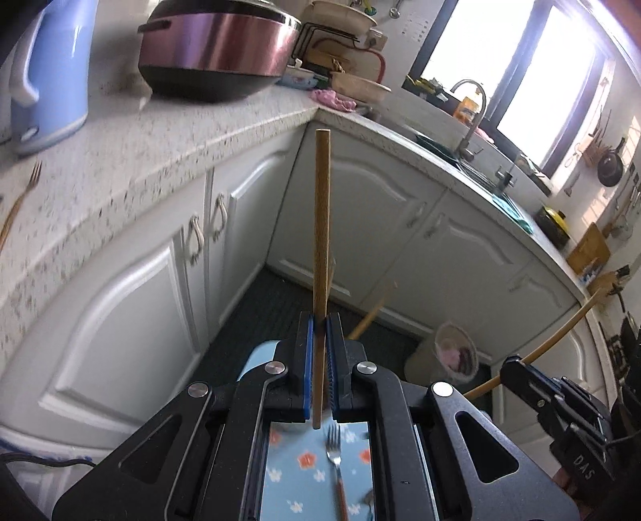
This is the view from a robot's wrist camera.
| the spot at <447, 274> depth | 82.9 centimetres |
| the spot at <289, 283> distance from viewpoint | 113.3 centimetres |
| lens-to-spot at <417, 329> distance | 105.0 centimetres |
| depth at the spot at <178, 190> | 26.9 centimetres |
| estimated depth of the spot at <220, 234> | 46.9 centimetres |
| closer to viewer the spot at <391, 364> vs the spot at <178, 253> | the spot at <178, 253> |
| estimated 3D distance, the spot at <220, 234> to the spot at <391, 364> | 92.2 centimetres |
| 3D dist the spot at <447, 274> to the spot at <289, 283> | 68.9 centimetres |
